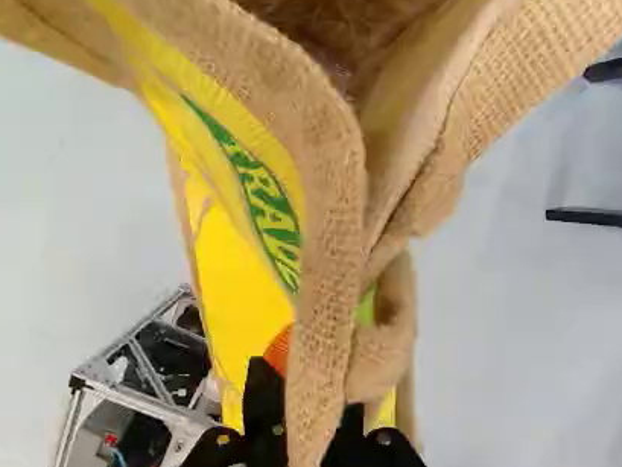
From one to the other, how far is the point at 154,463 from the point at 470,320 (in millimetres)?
910

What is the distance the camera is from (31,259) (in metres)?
1.036

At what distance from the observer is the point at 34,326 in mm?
1064

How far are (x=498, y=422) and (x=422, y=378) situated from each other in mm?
312

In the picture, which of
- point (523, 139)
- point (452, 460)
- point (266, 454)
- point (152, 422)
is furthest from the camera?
point (452, 460)

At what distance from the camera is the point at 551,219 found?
101.9cm

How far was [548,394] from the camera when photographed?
3.621ft

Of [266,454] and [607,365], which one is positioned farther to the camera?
[607,365]

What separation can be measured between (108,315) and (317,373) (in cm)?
118.3

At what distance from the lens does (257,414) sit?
0.129 m

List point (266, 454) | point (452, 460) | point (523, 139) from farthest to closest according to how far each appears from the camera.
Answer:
1. point (452, 460)
2. point (523, 139)
3. point (266, 454)

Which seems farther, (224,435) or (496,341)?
(496,341)

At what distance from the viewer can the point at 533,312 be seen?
1069 millimetres

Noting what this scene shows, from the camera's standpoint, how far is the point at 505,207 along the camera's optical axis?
1.031m

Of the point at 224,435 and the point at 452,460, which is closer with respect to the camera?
the point at 224,435

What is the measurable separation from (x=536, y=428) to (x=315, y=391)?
1408mm

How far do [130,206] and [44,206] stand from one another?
0.244 meters

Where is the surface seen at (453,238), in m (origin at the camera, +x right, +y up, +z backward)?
(0.399, -0.017, -1.039)

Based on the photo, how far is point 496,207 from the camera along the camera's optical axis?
1030 mm

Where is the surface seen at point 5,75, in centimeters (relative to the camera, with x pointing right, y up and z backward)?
(-79.3, 40.7, -97.1)

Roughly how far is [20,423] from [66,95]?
105.7 centimetres

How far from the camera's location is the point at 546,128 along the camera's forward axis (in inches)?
39.62

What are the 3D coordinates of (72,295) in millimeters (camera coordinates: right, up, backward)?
(-718, -187, -1053)
